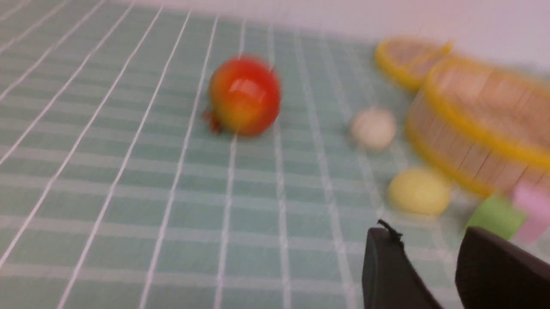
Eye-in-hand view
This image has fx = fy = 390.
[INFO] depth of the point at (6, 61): 45.2 centimetres
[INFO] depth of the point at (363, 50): 70.2 centimetres
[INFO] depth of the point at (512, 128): 49.4 centimetres
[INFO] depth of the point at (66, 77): 44.9 centimetres
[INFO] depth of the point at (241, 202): 34.1 centimetres
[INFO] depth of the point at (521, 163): 38.5 centimetres
